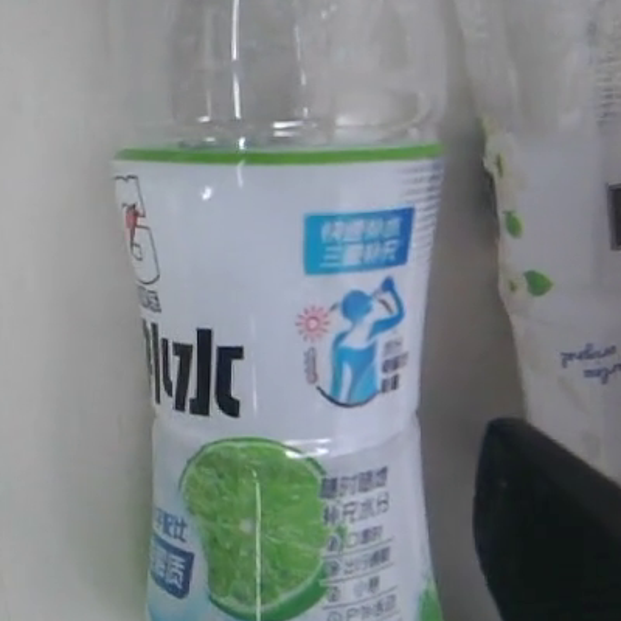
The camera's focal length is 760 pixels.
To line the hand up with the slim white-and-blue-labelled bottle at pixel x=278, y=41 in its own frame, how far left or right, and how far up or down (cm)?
Right: 0.7 centimetres; up: 6.3 centimetres

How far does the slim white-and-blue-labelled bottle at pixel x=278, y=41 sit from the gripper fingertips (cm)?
About 7.6 centimetres

